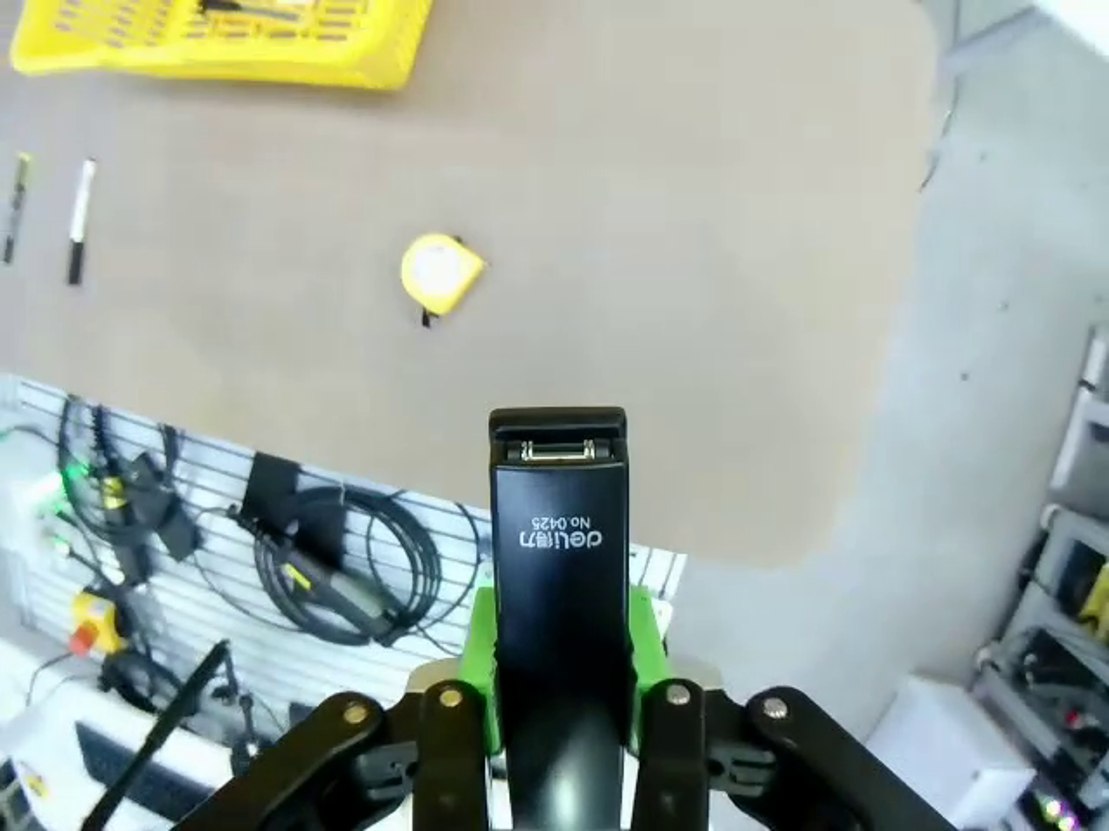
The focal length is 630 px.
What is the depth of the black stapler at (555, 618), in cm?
11.9
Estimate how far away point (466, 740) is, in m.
0.091
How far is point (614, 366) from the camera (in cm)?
53.7
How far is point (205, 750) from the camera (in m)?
0.773
